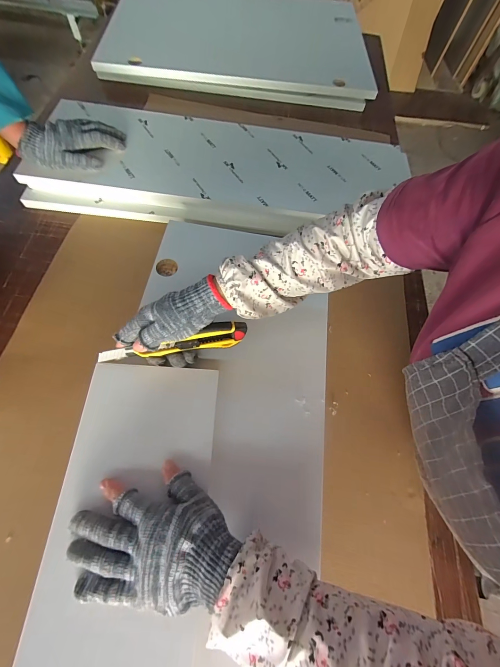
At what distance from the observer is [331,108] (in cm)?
74.7

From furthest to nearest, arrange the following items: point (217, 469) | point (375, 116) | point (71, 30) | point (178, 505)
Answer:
point (71, 30), point (375, 116), point (217, 469), point (178, 505)

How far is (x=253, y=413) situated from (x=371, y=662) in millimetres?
230

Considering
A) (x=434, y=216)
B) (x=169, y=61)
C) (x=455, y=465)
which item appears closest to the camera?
(x=455, y=465)

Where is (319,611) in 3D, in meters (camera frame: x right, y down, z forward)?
(0.053, 0.214, 0.220)

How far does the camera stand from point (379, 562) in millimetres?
368

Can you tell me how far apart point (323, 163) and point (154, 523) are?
2.168 ft

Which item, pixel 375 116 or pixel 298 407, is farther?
pixel 375 116

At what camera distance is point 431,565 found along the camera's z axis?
36.9 cm

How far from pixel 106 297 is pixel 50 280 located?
86 mm

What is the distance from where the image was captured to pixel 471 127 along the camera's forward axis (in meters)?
1.97

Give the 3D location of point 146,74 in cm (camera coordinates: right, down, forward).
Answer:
(-24.8, -62.0, 68.6)

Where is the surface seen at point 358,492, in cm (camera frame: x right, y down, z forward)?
(15.1, 22.1, 39.7)

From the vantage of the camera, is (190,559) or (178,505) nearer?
(190,559)

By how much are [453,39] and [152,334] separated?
2.76 m

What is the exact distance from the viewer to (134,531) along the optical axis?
283 millimetres

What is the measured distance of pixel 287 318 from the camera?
44.2cm

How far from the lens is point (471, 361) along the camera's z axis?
22.5 cm

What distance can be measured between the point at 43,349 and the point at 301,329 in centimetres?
40.6

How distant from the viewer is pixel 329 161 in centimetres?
58.8

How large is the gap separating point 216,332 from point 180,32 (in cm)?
112.0

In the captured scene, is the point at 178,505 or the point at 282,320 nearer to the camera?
the point at 178,505

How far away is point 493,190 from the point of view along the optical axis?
208mm
